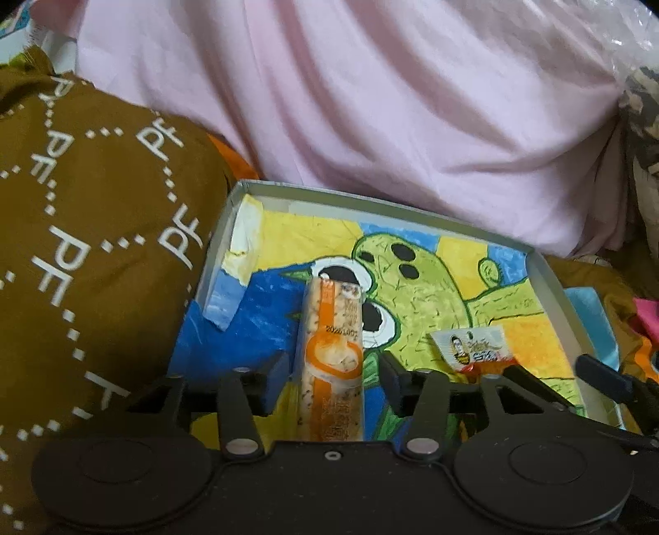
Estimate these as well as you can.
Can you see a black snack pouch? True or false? false
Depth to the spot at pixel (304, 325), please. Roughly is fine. 178 millimeters
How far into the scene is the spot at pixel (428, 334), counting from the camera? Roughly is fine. 231 millimeters
